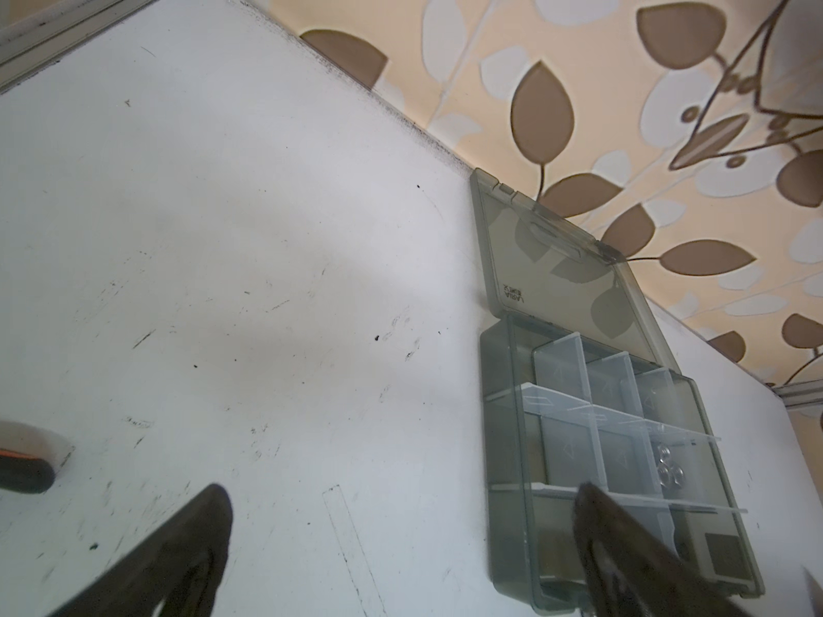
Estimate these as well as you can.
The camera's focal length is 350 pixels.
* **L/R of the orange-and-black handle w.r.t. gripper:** Left.
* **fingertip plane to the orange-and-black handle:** 4.1 cm.
